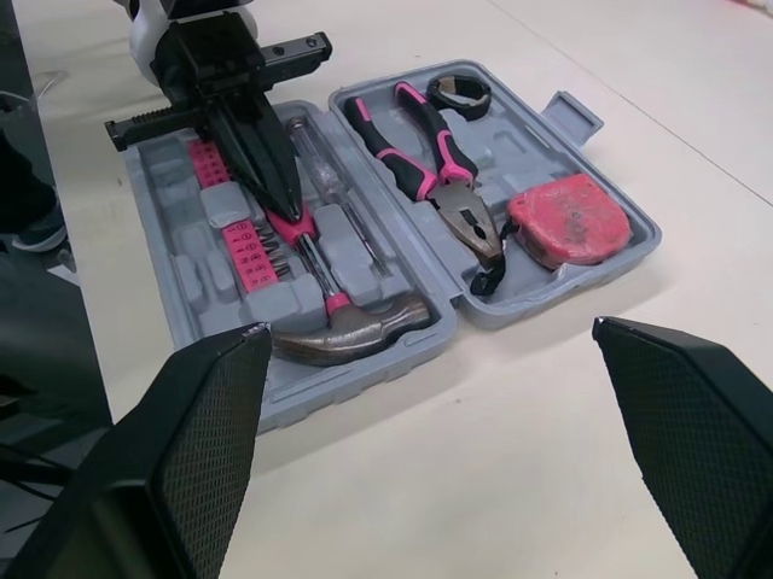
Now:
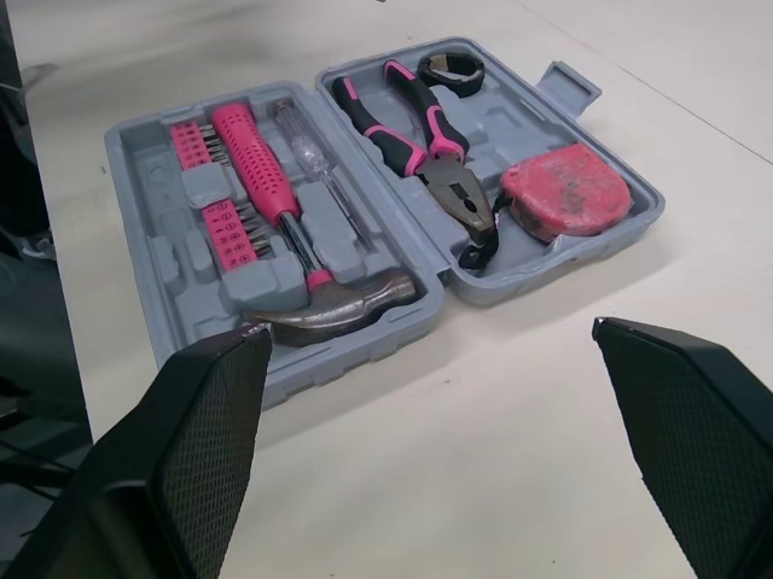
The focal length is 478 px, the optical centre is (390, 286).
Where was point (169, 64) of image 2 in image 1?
hidden
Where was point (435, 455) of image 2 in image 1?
[448, 473]
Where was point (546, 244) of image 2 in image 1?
[551, 270]
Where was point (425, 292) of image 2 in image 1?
[439, 317]
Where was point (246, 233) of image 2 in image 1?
[266, 254]
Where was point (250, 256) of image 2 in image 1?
[271, 277]
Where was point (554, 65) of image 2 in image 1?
[559, 95]
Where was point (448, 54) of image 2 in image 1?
[456, 77]
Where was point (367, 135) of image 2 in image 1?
[380, 158]
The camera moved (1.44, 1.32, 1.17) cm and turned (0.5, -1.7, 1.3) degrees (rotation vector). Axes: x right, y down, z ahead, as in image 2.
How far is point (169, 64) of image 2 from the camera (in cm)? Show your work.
Same point in image 1: hidden, so can't triangulate
Depth by eye ≈ 36.1 cm
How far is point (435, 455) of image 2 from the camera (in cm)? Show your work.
Same point in image 1: (448, 473)
Lens distortion: small
Corrected for the turn = (448, 473) rotated by (-0.5, 1.7, -1.3) degrees = (467, 477)
Parallax in x = 467 − 435 = 32 px
Pixels from centre = 467 − 390 = 77 px
Depth = (focal length × move right − pixels from centre × move ahead) / parallax = (478 × 1.44 − 77 × 1.17) / 32 = (688.32 − 90.09) / 32 = 598.23 / 32 = 18.7 cm
